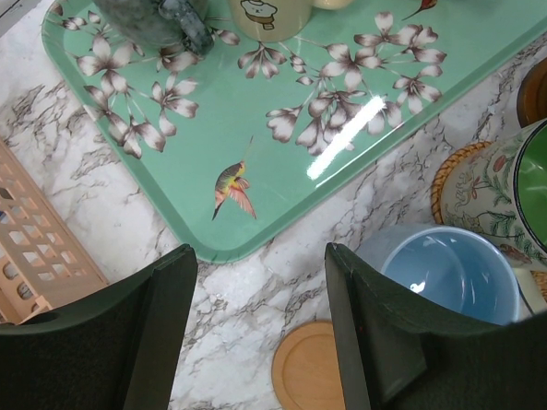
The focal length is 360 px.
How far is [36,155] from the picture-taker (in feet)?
1.153

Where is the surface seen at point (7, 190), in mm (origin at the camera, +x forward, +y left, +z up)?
(307, 226, 13)

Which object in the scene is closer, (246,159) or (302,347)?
(302,347)

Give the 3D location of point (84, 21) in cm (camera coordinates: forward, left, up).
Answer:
(35.9, 18.8, 18.3)

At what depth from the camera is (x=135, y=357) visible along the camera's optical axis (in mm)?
84

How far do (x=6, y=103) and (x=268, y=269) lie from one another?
308 millimetres

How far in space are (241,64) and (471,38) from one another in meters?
0.216

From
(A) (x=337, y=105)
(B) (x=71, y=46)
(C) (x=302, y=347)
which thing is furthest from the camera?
(B) (x=71, y=46)

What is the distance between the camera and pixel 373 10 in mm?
339

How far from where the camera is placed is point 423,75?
0.330 meters

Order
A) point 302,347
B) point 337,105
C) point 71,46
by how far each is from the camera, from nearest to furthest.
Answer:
point 302,347
point 337,105
point 71,46

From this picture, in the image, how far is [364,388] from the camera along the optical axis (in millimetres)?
87

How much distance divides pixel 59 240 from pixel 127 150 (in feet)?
0.327

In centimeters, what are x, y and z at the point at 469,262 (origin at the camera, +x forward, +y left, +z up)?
(27.4, -15.1, -4.4)

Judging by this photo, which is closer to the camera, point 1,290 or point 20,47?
point 1,290

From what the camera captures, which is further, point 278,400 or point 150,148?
point 150,148

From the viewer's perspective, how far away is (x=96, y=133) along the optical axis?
0.350m

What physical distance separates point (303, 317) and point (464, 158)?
7.91 inches

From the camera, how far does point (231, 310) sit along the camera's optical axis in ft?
1.064

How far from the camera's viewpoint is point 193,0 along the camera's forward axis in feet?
0.965

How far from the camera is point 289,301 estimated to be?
32.2cm

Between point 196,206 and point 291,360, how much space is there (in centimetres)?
16.0

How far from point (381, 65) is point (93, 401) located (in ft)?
1.117
